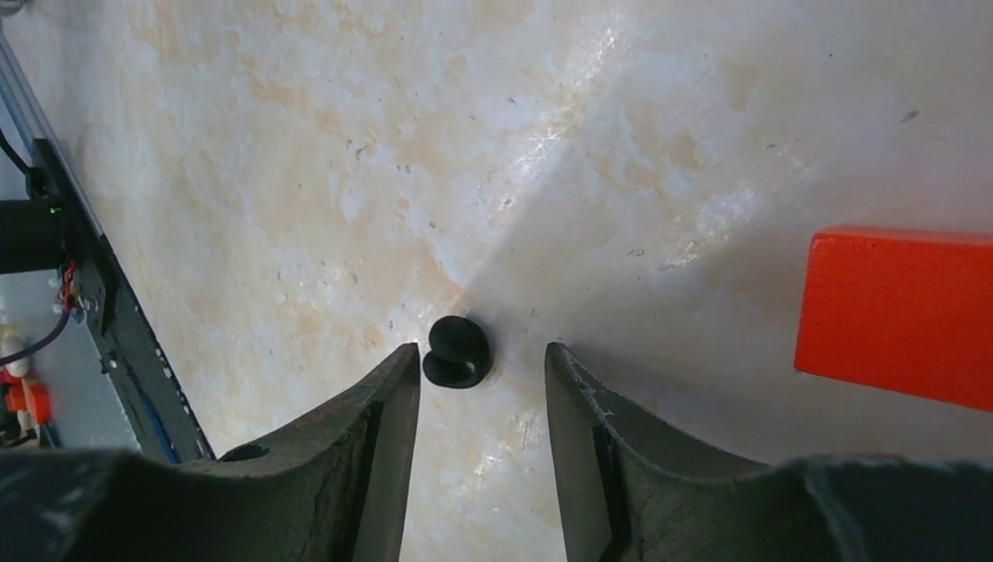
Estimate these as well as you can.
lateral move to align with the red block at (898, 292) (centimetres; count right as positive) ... 7
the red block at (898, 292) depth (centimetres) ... 8
